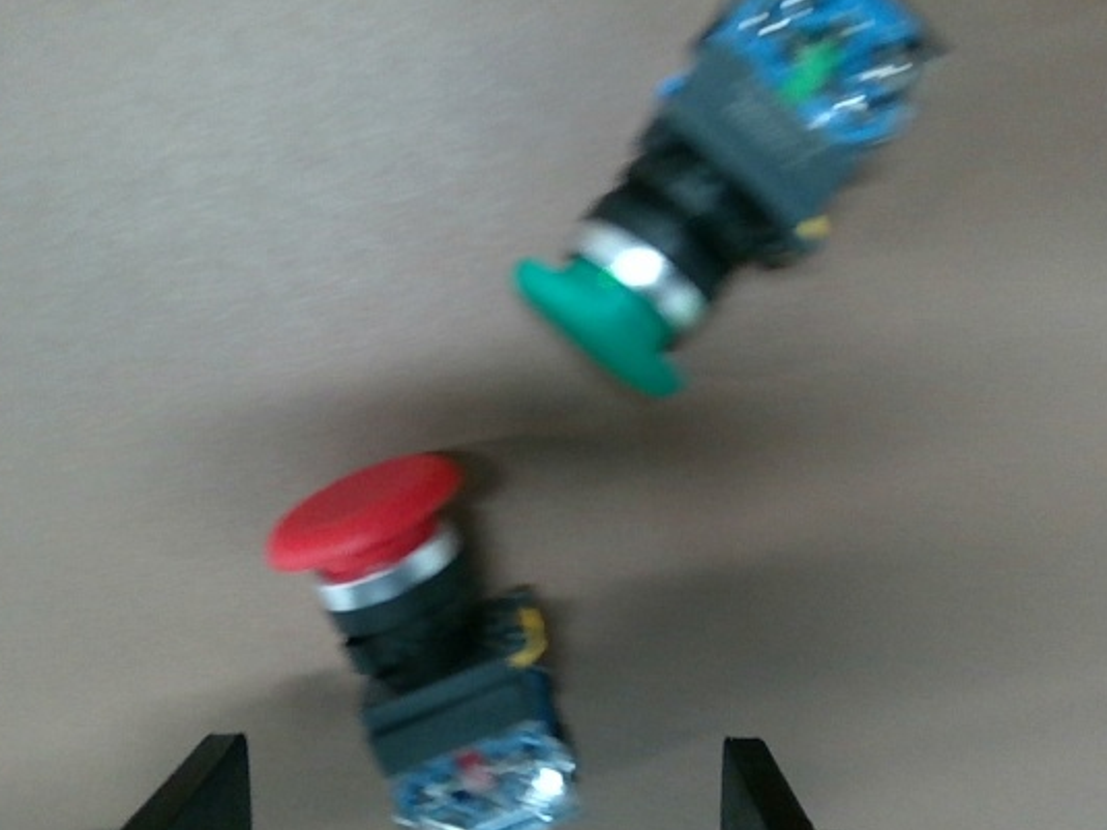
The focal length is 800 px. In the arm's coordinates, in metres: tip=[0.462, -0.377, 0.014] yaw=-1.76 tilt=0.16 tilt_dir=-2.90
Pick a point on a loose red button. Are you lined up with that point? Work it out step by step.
Loose red button: pixel (416, 648)
Spot straight below the gripper: (487, 755)
Offset right in the picture ≈ -0.013 m
Offset up in the picture ≈ 0.026 m
Picture right, in the arm's axes = (cos(yaw), sin(yaw)) = (cos(-1.76), sin(-1.76)) = (-0.188, -0.982)
Picture up, in the arm's axes = (-sin(yaw), cos(yaw)) = (0.982, -0.188)
Move = offset right × picture right + offset up × picture up = -0.013 × (-0.188, -0.982) + 0.026 × (0.982, -0.188) = (0.028, 0.008) m
New position = tip + move = (0.462, -0.377) + (0.028, 0.008) = (0.490, -0.369) m
Length of the move = √(0.028² + 0.008²) = 0.029 m
Lined up (within 0.02 m)? 0.029 ≥ 0.02, so no
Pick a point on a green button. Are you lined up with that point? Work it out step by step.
Green button: pixel (719, 176)
Spot straight below the gripper: (487, 755)
Offset right in the picture ≈ 0.042 m
Offset up in the picture ≈ 0.112 m
Picture right, in the arm's axes = (cos(yaw), sin(yaw)) = (cos(-1.76), sin(-1.76)) = (-0.188, -0.982)
Picture up, in the arm's axes = (-sin(yaw), cos(yaw)) = (0.982, -0.188)
Move = offset right × picture right + offset up × picture up = 0.042 × (-0.188, -0.982) + 0.112 × (0.982, -0.188) = (0.102, -0.062) m
New position = tip + move = (0.462, -0.377) + (0.102, -0.062) = (0.564, -0.439) m
Length of the move = √(0.102² + (-0.062)²) = 0.119 m
Lined up (within 0.02 m)? 0.119 ≥ 0.02, so no
